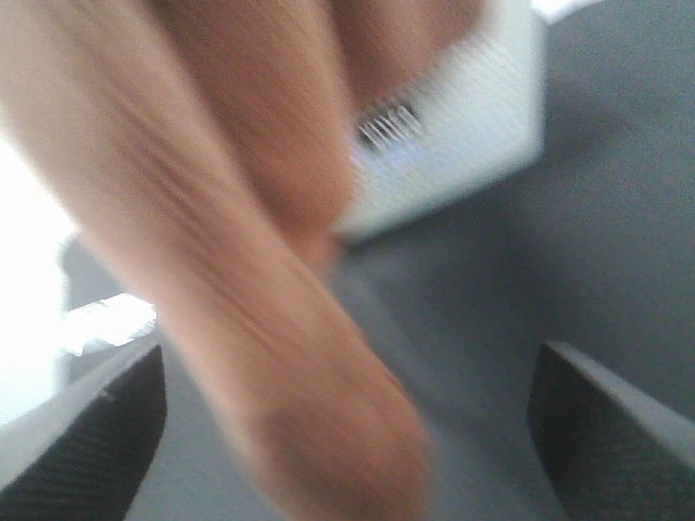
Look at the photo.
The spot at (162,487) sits 38.6 centimetres from the camera.
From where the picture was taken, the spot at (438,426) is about 35.7 centimetres away.
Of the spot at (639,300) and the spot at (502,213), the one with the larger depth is the spot at (502,213).
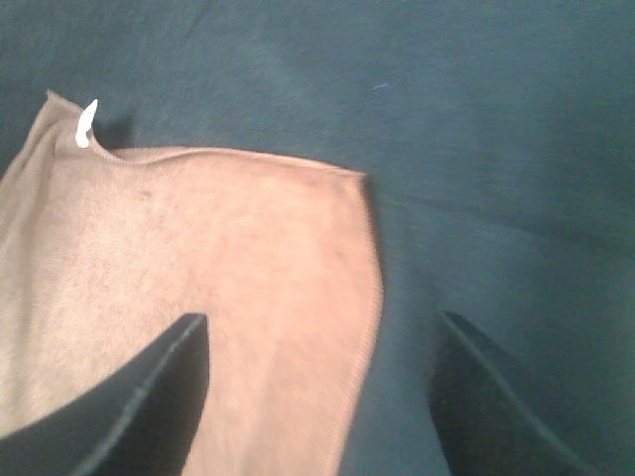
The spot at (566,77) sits 35.2 centimetres from the camera.
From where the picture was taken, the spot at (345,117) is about 36.7 centimetres away.
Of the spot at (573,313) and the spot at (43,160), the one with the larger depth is the spot at (43,160).
